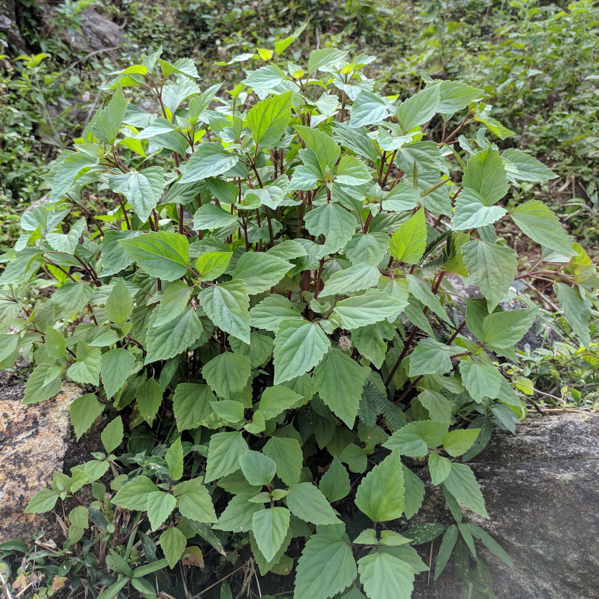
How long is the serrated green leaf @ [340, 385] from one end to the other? 90 mm.
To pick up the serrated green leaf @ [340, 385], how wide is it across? 59 mm.
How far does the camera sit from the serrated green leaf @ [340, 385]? 610 mm.
